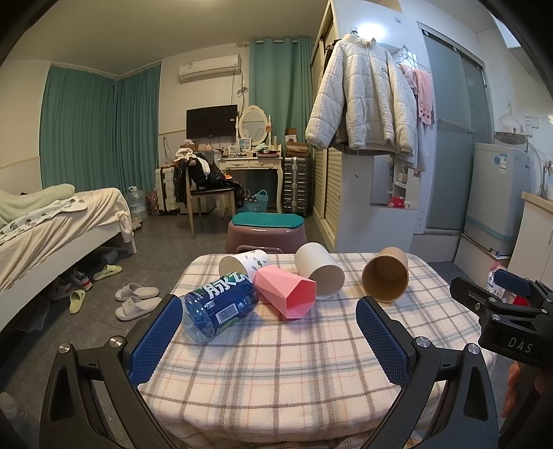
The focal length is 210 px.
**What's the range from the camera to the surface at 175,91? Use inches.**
Approx. 94.5 in

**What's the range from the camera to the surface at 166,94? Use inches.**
Approx. 95.6 in

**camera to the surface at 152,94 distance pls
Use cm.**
Approx. 245.3 cm

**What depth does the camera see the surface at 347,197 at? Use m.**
Approx. 1.247 m

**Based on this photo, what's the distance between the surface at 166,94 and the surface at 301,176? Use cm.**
Approx. 243.9 cm

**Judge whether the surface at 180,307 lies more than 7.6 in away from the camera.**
No

